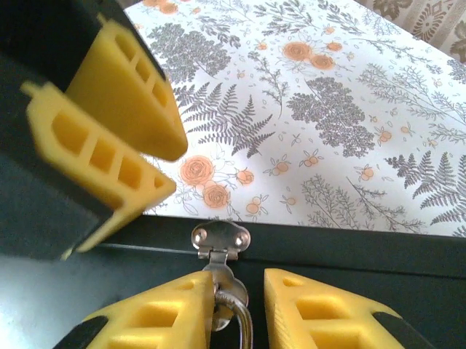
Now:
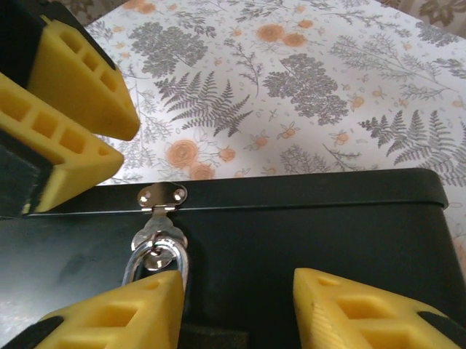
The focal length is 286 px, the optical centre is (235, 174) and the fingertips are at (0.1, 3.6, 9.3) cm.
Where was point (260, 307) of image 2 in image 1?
out of view
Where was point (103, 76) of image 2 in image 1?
[155, 89]
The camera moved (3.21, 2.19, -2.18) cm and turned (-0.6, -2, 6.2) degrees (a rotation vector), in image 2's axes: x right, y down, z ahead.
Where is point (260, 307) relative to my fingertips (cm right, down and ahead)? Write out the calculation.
Same point in image 1: out of view, so can't triangulate
Estimated depth ≈ 10.3 cm
Right of the camera = (x - centre x) * depth / focal length = (260 - 235) * 10.3 / 286 = 0.9 cm
Down from the camera = (y - centre y) * depth / focal length = (307 - 174) * 10.3 / 286 = 4.8 cm
Offset = (right, down, depth) - fingertips = (0.9, 4.8, 10.3) - (0.1, 3.6, 9.3) = (0.8, 1.2, 1.0) cm
If I closed now, would that point be between the fingertips? maybe
